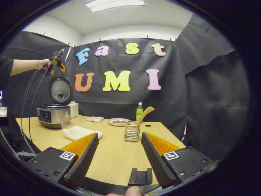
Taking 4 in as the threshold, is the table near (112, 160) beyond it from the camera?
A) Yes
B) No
A
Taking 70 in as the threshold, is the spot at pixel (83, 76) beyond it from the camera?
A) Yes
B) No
B
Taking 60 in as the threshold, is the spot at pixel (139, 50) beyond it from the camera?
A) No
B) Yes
A
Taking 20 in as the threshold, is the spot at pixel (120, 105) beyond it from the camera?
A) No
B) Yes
B
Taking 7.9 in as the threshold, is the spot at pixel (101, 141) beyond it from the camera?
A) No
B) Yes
B
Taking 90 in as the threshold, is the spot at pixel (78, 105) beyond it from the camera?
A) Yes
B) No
B
